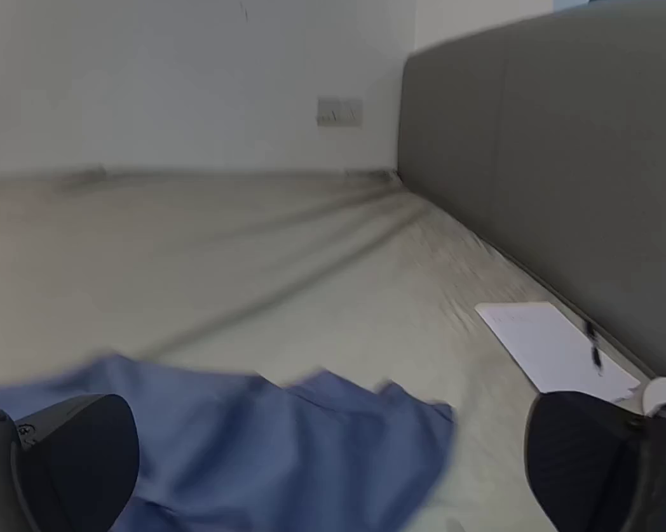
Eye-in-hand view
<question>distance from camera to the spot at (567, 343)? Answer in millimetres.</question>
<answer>420 mm</answer>
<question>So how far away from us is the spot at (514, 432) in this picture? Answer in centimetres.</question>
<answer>30.6 cm</answer>
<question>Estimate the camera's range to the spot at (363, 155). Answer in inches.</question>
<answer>55.2 in</answer>
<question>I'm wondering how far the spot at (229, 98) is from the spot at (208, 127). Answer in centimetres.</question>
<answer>14.0 cm</answer>
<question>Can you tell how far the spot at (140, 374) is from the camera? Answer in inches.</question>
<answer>13.2 in</answer>
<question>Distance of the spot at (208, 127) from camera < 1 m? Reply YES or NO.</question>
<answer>NO</answer>
